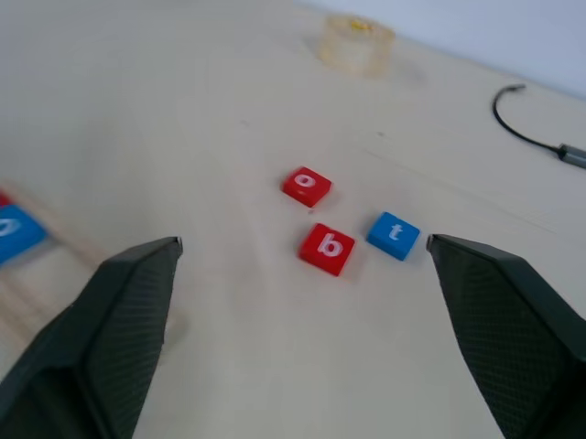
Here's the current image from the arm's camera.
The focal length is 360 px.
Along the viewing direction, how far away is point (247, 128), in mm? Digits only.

332

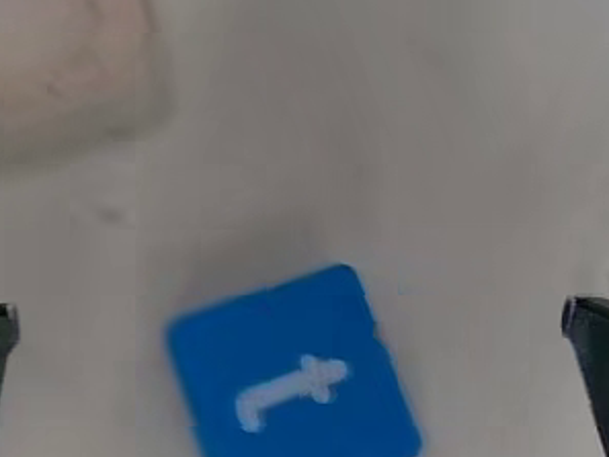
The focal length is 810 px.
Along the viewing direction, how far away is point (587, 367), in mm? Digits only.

105

